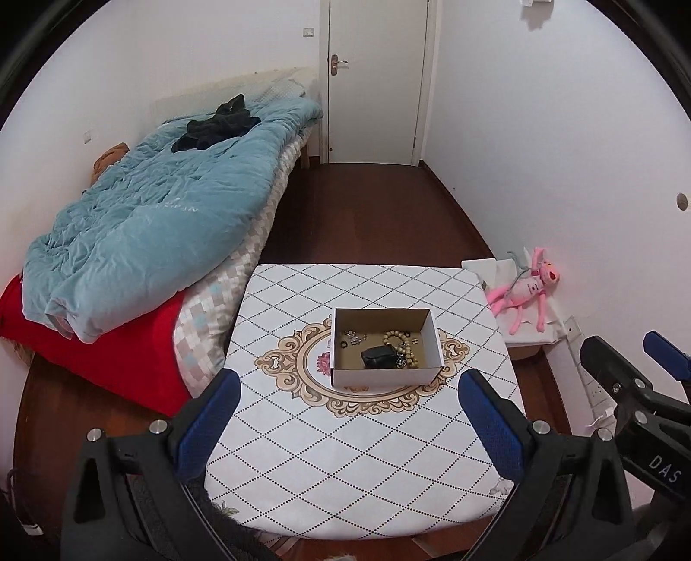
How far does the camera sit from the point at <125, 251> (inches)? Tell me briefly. The distance from the camera to the point at <125, 251> is 15.5 inches.
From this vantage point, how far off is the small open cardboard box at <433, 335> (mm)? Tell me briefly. In camera coordinates, the small open cardboard box at <433, 335> has a depth of 437 millimetres.
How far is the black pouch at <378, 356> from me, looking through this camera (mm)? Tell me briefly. The black pouch at <378, 356> is at a depth of 416 millimetres.
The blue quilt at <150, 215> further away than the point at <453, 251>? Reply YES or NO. NO
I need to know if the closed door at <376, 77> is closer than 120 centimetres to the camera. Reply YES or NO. NO
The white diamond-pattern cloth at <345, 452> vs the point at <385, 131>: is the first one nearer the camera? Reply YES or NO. YES
